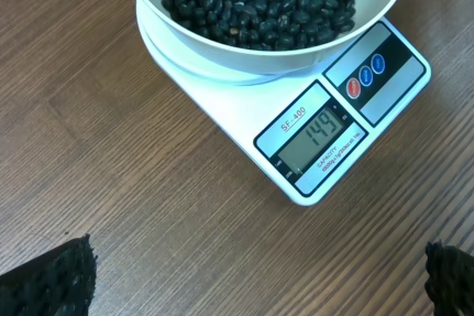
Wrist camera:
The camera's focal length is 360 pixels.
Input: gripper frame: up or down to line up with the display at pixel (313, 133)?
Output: down
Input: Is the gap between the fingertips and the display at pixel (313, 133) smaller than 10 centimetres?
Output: no
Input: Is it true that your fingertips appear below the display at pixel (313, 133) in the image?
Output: yes
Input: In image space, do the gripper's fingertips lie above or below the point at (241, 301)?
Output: above
